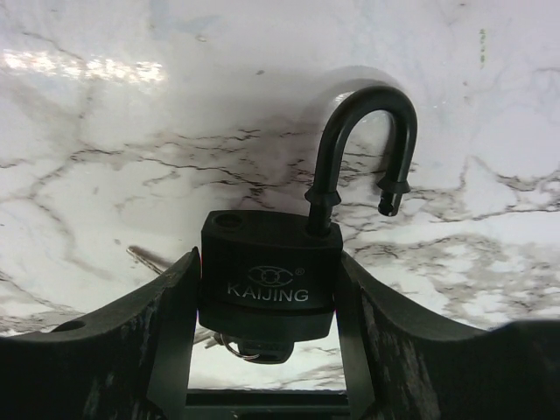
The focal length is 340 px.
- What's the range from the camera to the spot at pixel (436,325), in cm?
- 6.8cm
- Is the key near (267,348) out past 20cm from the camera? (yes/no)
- No
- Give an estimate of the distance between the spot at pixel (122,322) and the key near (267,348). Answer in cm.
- 8.2cm
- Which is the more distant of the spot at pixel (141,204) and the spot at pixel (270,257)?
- The spot at pixel (141,204)
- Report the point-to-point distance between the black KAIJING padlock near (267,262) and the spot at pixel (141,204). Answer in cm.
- 6.3cm
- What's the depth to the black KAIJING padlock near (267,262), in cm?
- 12.3cm
